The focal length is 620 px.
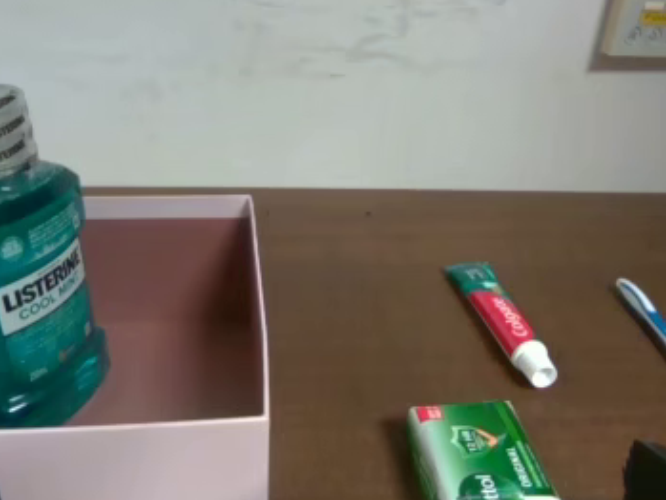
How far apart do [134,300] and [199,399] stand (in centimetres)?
9.1

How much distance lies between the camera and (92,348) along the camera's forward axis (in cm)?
32.9

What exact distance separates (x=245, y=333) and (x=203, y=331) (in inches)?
1.09

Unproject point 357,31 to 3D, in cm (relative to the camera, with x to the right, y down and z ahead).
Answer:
(2.2, -19.9, 56.7)

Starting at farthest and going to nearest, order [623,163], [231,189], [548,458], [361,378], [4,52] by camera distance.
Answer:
1. [623,163]
2. [231,189]
3. [4,52]
4. [361,378]
5. [548,458]

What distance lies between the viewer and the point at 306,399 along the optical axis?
0.358 m

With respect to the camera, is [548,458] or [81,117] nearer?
[548,458]

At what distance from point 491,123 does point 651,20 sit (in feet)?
0.554

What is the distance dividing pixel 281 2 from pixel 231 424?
43.8 centimetres

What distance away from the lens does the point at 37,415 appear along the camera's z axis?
11.94 inches

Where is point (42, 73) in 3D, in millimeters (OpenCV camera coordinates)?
(-265, -161, 549)

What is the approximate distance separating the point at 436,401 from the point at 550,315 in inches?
5.45

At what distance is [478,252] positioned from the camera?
53.6 centimetres

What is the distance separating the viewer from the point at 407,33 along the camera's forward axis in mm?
574

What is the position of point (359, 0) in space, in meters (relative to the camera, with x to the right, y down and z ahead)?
(0.023, -0.221, 0.554)

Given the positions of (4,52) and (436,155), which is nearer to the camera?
(4,52)

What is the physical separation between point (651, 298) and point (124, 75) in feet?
1.585

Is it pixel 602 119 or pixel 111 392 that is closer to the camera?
pixel 111 392

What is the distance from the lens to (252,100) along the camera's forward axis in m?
0.586

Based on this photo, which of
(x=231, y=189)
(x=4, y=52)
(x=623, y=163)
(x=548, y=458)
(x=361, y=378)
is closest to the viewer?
(x=548, y=458)

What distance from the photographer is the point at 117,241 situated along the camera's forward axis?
375 mm

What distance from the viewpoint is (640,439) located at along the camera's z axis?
0.351 meters

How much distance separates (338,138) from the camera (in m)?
0.615
